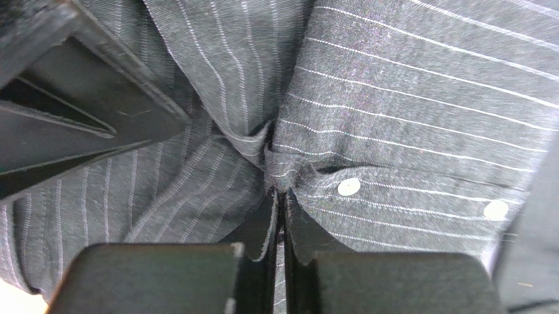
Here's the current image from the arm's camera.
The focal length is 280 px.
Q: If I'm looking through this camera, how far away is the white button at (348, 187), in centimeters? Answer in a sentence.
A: The picture puts the white button at (348, 187) at a depth of 15.9 centimeters.
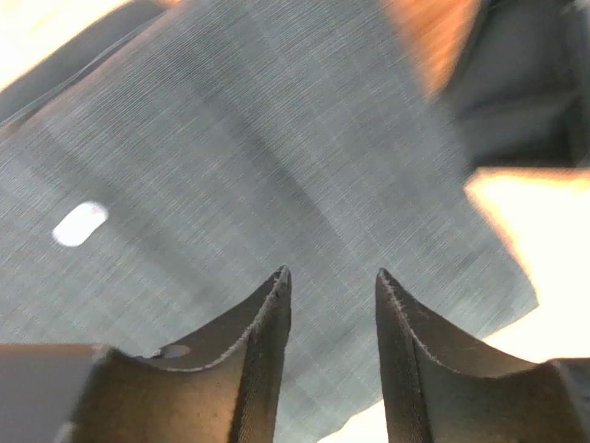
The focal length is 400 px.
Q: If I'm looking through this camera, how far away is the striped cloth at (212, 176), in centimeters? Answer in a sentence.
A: The picture puts the striped cloth at (212, 176) at a depth of 20.6 centimeters.
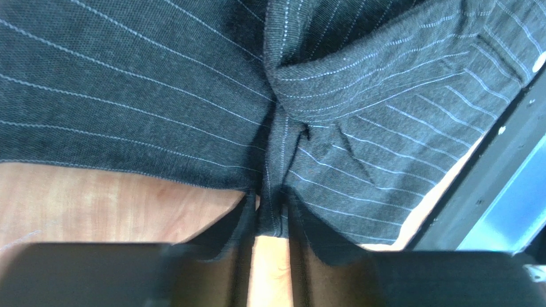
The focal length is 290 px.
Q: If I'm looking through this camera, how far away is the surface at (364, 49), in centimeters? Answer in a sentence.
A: The picture puts the surface at (364, 49) at a depth of 10.8 centimeters.
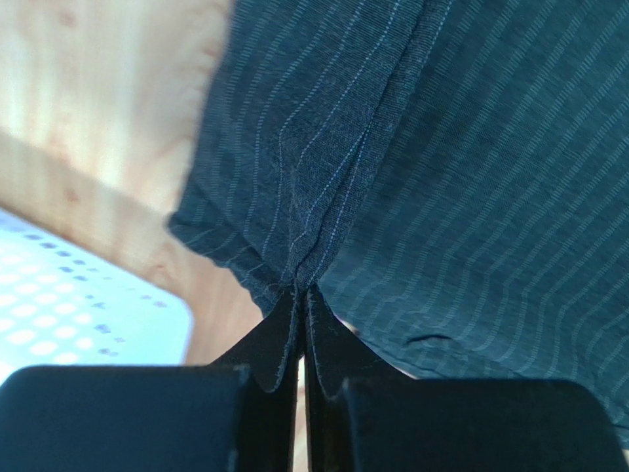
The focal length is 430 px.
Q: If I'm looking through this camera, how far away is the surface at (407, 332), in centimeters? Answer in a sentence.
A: The picture puts the surface at (407, 332) at a depth of 23.6 centimeters.
